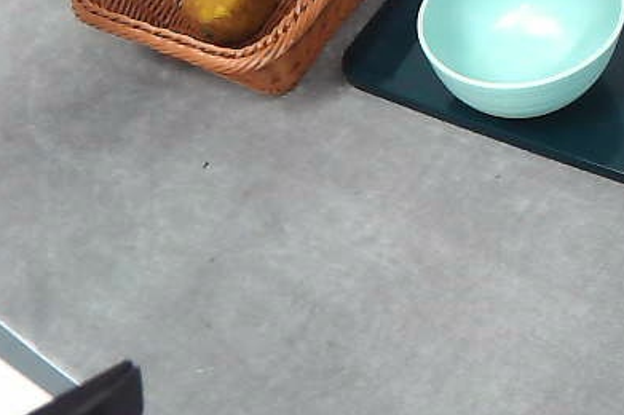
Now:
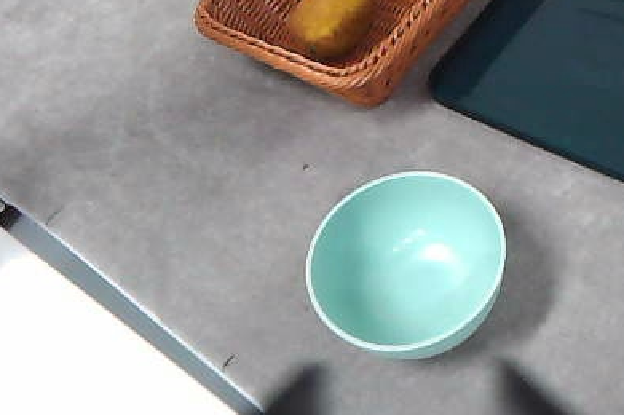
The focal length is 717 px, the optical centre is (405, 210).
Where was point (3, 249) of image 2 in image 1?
out of view
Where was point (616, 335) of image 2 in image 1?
[560, 333]
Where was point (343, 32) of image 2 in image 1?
[242, 11]
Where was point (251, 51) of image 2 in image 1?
[135, 36]
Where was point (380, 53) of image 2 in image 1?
[281, 30]
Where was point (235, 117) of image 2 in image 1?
[126, 113]
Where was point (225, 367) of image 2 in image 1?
hidden
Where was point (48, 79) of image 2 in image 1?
out of view
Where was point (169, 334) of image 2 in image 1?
[50, 366]
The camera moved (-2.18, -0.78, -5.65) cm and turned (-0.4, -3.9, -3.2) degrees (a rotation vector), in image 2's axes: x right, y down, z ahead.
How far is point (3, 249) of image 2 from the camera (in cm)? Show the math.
In image 1: out of view, so can't triangulate
Estimated depth: about 56.6 cm
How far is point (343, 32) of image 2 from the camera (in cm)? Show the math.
In image 1: (242, 11)
Lens distortion: small
With the camera's turn undone = (242, 11) rotated by (0.4, 3.9, 3.2) degrees = (304, 1)
Disparity in x = 304 - 343 = -39 px
Pixels from centre = 304 - 405 = -101 px
Depth = (focal length * move right - pixels from centre * move ahead) / disparity = (717 * (-2.18) - (-101) * (-5.65)) / (-39) = (-1563.06 - 570.65) / (-39) = -2133.71 / (-39) = 54.7 cm
